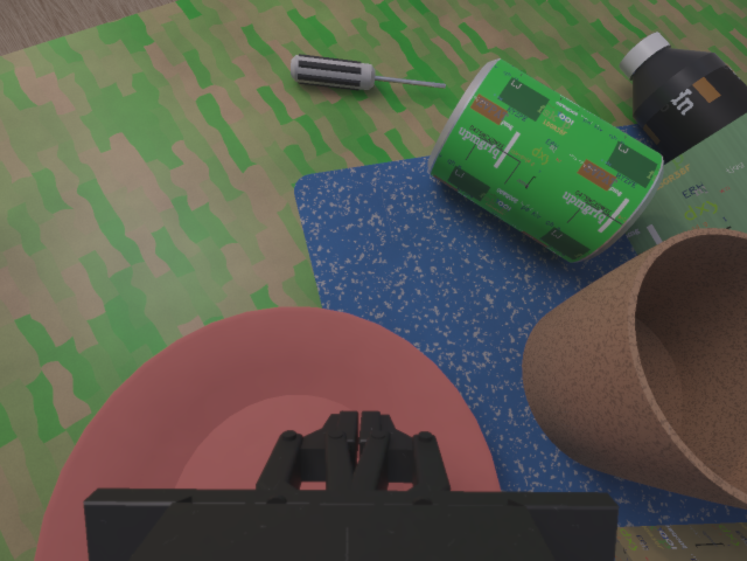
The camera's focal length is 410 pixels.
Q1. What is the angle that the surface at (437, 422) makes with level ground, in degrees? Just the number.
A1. 27

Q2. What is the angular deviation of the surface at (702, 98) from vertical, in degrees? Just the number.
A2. 46

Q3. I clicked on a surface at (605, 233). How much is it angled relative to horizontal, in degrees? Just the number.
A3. 62

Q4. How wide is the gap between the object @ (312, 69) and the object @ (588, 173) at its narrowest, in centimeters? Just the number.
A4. 3.3

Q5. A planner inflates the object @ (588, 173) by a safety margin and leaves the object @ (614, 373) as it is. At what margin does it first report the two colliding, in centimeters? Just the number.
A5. 1.4

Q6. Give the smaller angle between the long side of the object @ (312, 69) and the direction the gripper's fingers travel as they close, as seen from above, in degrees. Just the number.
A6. 0

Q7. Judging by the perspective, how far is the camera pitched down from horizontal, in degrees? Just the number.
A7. 69

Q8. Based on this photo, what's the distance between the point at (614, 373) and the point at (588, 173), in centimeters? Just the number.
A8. 10.3

